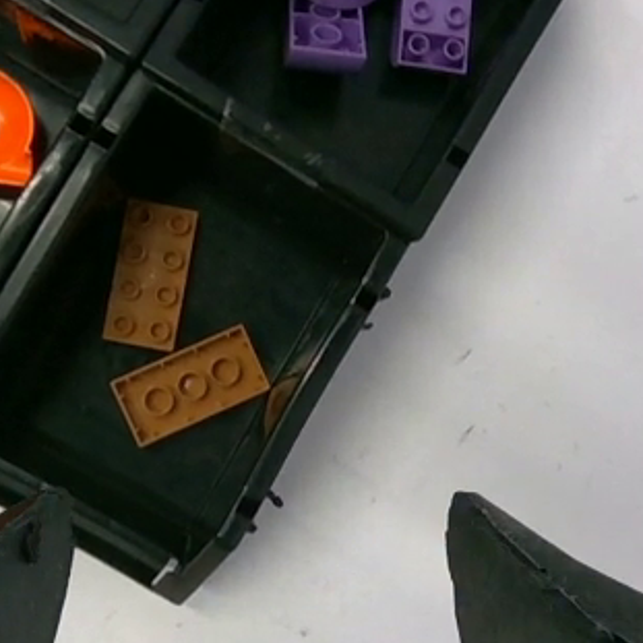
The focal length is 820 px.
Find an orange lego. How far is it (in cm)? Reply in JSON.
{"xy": [170, 395], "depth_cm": 35.9}
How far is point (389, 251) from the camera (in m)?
0.303
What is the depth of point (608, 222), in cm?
39.5
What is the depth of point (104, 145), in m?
0.296
